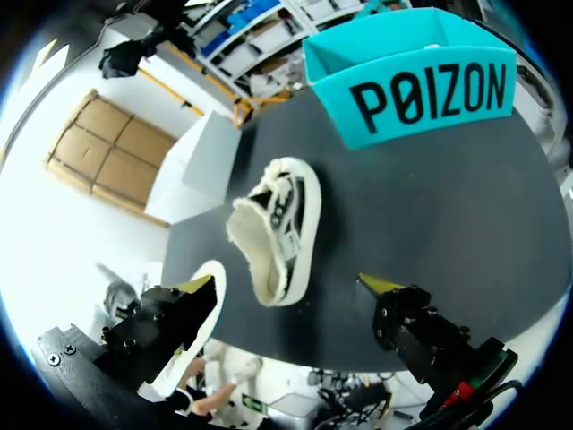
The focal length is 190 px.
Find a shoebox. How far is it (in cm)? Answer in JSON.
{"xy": [421, 90], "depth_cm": 17.8}
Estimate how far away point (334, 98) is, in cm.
23.0
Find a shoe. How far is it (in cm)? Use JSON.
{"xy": [273, 228], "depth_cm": 24.4}
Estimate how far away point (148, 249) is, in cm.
120.5
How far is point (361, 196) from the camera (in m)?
0.285
